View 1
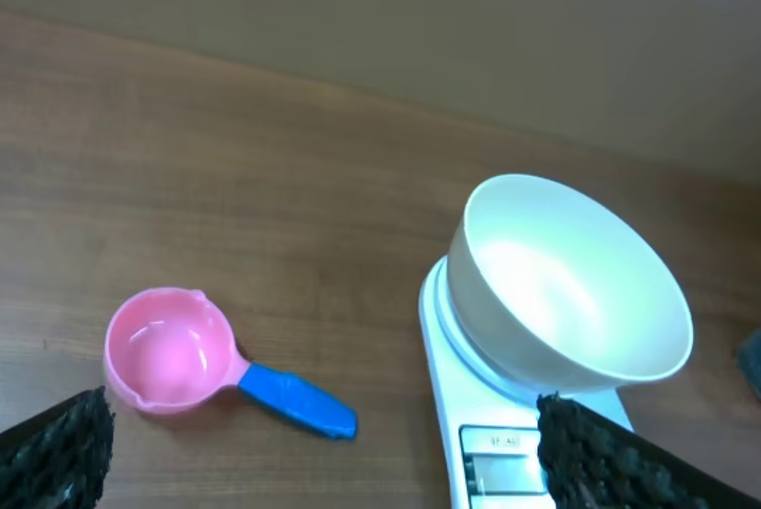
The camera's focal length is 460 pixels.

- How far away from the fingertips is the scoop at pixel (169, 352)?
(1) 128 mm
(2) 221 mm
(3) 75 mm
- 2
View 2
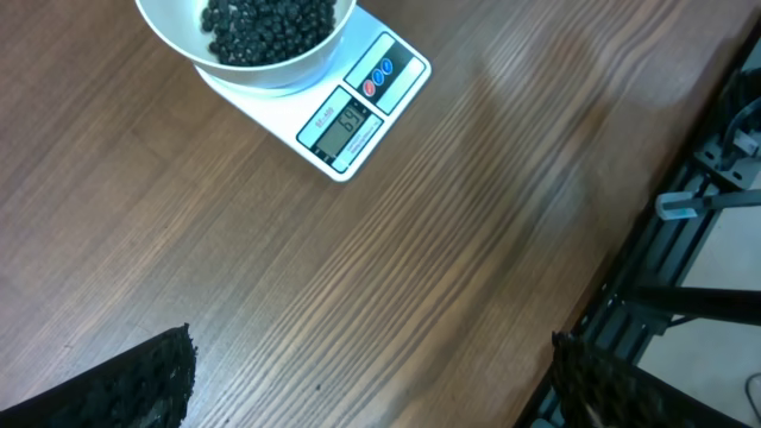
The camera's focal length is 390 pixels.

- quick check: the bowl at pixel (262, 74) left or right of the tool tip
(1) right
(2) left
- 2
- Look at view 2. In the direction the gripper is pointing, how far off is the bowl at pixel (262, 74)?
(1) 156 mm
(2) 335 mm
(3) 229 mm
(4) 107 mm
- 3
